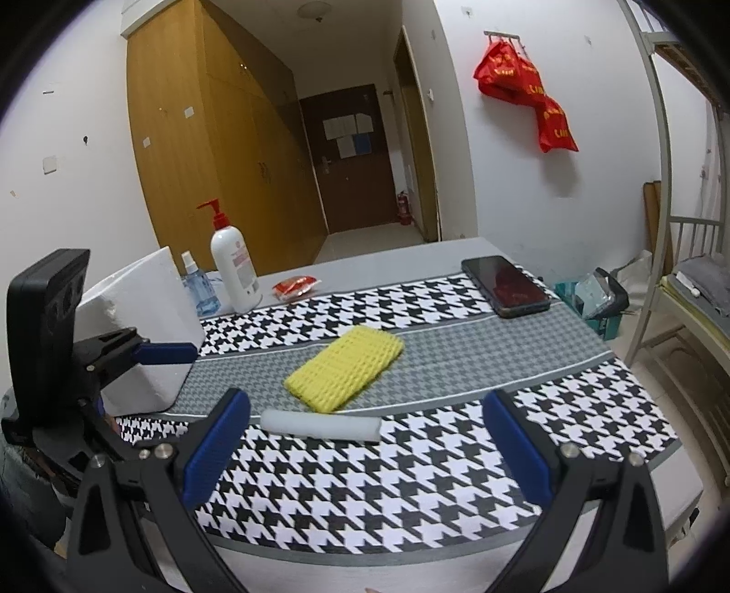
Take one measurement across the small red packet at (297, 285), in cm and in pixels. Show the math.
True size ~ 7.5 cm
Opposite edges: (275, 296), (315, 277)
Apparent size = sqrt((315 - 275)**2 + (296 - 277)**2) = 44 px
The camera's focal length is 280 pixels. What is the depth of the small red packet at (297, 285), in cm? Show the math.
Depth = focal length * true size / apparent size = 280 * 7.5 / 44 = 47.7 cm
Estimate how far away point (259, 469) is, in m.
0.19
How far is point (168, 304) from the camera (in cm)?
30.9
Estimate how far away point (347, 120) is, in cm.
311.1
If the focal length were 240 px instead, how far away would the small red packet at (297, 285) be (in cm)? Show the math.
Depth = focal length * true size / apparent size = 240 * 7.5 / 44 = 40.9 cm
